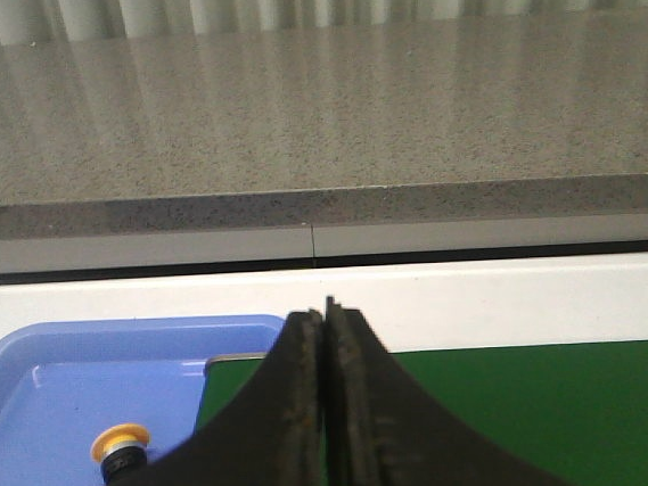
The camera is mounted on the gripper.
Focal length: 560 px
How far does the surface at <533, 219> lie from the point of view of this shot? Maybe 558 millimeters.
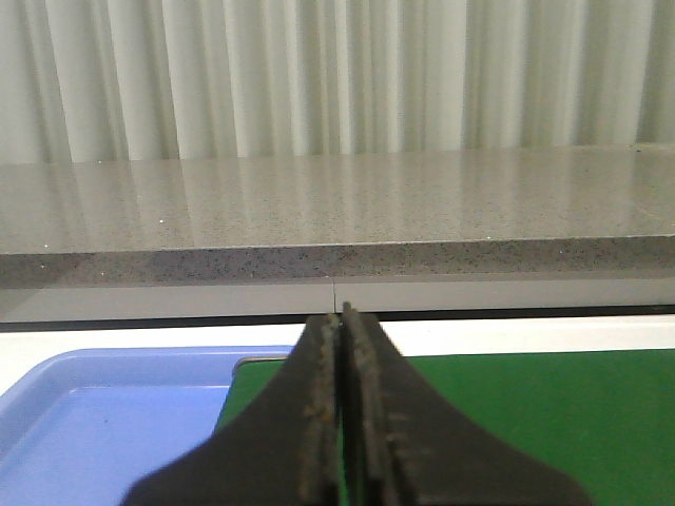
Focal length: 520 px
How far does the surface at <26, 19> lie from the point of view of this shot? Maybe 1047 millimeters.
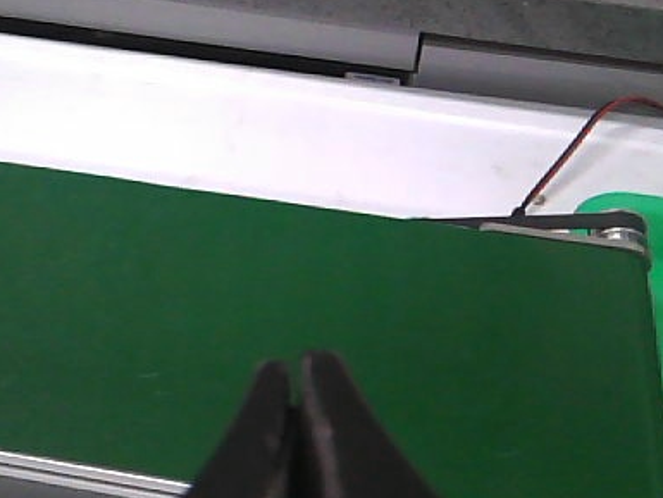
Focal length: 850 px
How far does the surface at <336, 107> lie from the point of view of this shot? Maybe 556 millimeters.
